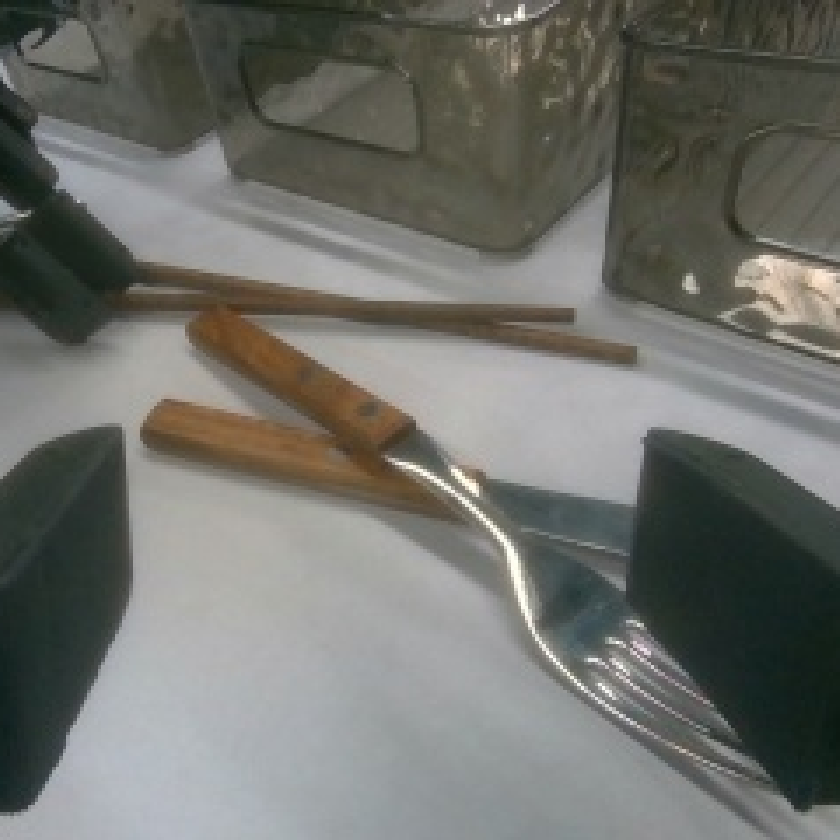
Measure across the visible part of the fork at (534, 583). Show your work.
Actual size ≈ 16.7 cm
Edge pixels: (255, 326), (746, 779)
Apparent size = sqrt((746 - 255)^2 + (779 - 326)^2) = 668 px
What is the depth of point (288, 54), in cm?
26.4
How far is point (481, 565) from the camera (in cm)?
17.8
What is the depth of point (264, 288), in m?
0.269
